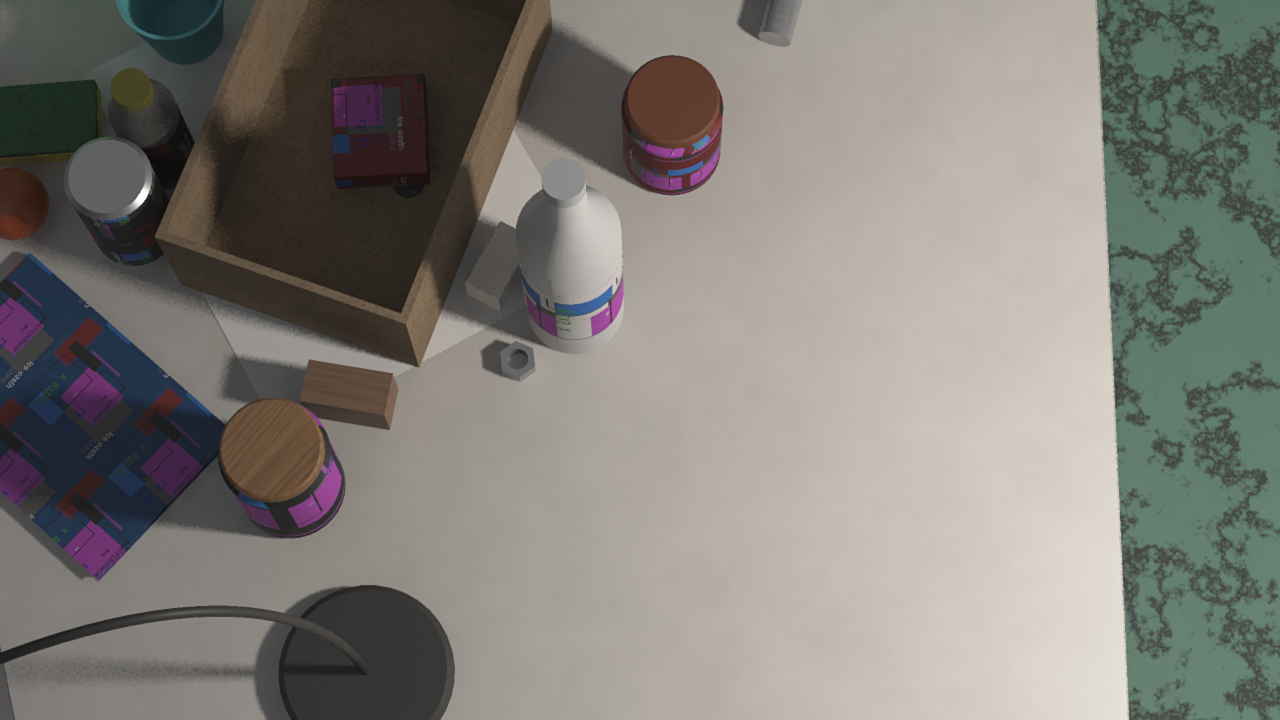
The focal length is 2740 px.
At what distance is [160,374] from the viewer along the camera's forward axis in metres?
2.125

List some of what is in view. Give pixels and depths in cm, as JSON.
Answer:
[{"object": "ball", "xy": [21, 204], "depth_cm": 211.8}, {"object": "bottle", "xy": [151, 123], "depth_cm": 205.9}]

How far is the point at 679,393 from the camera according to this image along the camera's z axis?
2129mm

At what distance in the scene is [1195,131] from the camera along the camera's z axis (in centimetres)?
307.4

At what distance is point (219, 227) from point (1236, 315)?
1305 millimetres

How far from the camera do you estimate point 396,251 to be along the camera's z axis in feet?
7.078

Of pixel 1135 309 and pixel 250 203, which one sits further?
pixel 1135 309

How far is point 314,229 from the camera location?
216.3 centimetres

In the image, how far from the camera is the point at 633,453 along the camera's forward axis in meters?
2.116

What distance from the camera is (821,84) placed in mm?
2198

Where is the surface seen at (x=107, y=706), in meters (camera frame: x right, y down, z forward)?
(-0.401, 0.261, 2.065)

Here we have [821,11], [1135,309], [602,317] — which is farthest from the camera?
[1135,309]

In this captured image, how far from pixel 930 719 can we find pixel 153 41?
31.22 inches

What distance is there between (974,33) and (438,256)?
0.484m

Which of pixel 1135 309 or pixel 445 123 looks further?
pixel 1135 309

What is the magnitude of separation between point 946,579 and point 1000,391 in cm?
15.5

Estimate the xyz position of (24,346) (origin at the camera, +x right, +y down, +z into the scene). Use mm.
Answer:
(-478, -10, 2132)

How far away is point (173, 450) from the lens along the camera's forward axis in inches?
83.03
